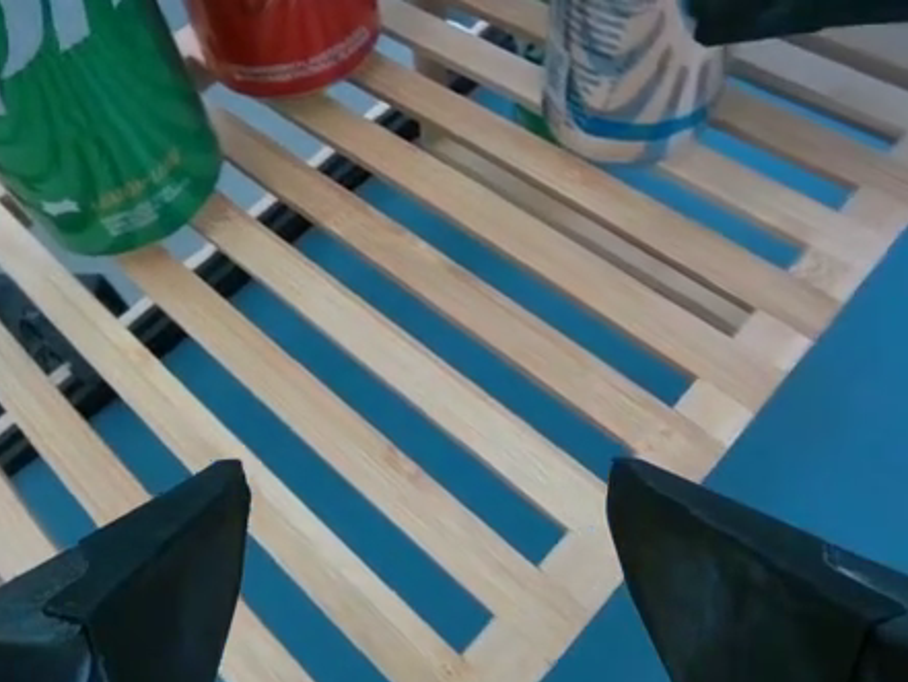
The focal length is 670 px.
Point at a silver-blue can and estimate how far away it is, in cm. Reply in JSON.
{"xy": [633, 89], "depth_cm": 18.9}
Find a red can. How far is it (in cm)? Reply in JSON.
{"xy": [285, 48], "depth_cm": 21.0}
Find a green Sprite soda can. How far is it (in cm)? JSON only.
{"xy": [52, 79], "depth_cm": 15.8}
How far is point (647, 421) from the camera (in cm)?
16.7
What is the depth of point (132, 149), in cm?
18.1
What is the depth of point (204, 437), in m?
0.178
